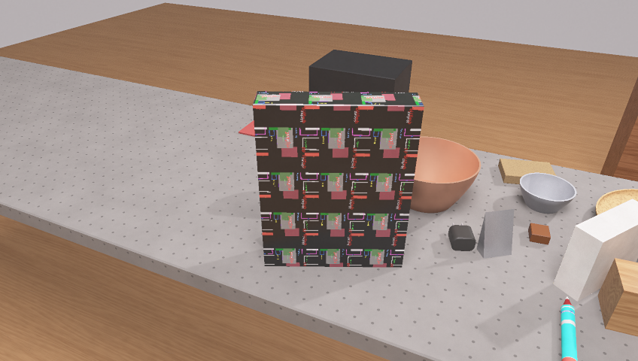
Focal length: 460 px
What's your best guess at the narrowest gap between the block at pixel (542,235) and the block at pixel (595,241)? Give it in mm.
53 mm

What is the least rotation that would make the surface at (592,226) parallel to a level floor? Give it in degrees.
0 deg

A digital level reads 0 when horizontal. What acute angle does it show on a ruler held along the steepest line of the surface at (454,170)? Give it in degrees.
66 deg

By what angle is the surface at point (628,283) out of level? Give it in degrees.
0 deg

